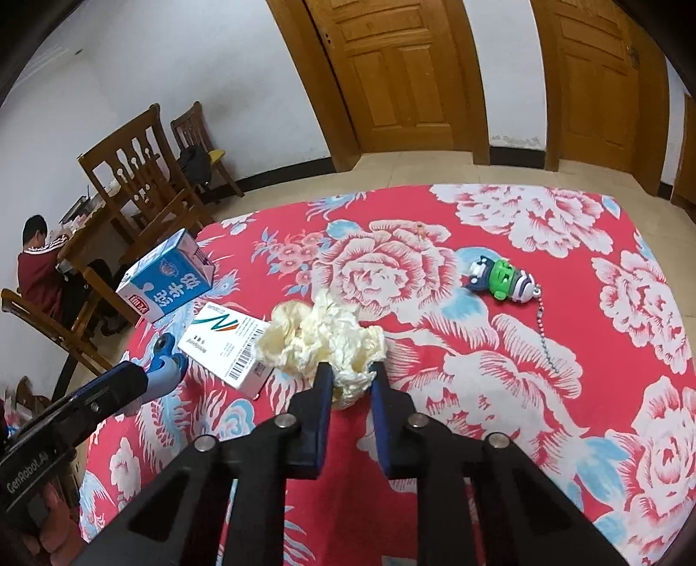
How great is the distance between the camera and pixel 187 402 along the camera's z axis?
6.78 inches

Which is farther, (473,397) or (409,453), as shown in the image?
(473,397)

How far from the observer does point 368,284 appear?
0.632 ft

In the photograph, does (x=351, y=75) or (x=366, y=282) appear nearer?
(x=366, y=282)

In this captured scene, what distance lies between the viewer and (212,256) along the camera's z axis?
0.30m

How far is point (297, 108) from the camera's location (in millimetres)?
1319

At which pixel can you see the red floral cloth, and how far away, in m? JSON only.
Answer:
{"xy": [522, 414], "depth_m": 0.106}

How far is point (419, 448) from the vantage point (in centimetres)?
7.1

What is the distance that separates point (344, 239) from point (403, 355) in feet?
0.42

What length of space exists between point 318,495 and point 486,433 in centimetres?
9.1

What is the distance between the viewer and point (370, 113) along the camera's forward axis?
4.809ft

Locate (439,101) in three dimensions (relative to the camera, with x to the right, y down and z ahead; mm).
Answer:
(551, -1219, 1214)

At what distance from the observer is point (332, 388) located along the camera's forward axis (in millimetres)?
111

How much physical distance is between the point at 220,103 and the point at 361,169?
115.3 centimetres

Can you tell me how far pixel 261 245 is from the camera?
0.28 metres

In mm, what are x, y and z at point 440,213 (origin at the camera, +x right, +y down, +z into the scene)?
(82, -80, 221)

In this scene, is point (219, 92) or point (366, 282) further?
point (219, 92)

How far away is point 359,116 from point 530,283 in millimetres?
1860
